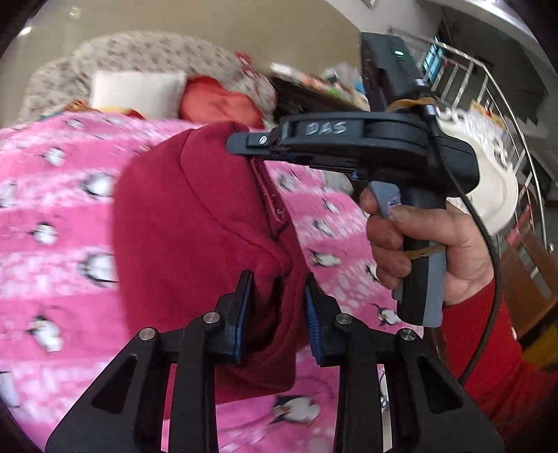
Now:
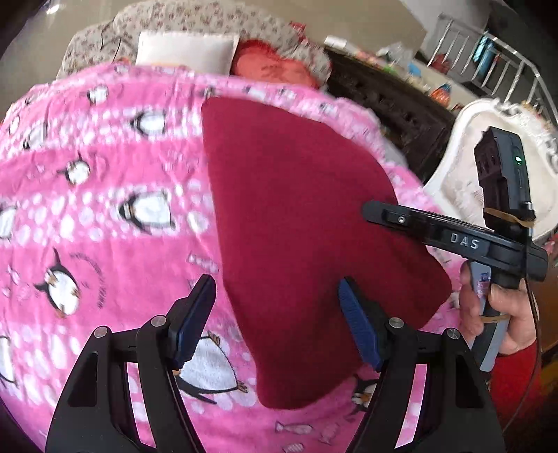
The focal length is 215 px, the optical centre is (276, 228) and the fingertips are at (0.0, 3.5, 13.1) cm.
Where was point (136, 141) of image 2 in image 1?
[88, 204]
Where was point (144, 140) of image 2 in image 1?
[95, 203]
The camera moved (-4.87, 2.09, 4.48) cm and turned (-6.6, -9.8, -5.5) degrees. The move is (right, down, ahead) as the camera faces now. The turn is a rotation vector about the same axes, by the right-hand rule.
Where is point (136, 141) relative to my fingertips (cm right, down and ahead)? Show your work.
Same point in image 1: (88, 204)
Lens distortion: too large to triangulate
Depth by eye ≈ 20.4 cm
Right of the camera ≈ -16.9 cm
Down from the camera ≈ -10.4 cm
From the fingertips = (right, down, depth) − fingertips = (-16.9, -10.4, 20.4) − (0.0, 3.5, 13.1) = (-16.9, -13.9, 7.3) cm
Between the fingers? no
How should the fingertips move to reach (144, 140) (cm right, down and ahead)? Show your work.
Same point in image 1: (95, 203)
Lens distortion: too large to triangulate
Depth by eye ≈ 20.9 cm
Right of the camera ≈ -15.9 cm
Down from the camera ≈ -10.6 cm
From the fingertips = (right, down, depth) − fingertips = (-15.9, -10.6, 20.9) − (0.0, 3.5, 13.1) = (-15.9, -14.1, 7.8) cm
Between the fingers? no
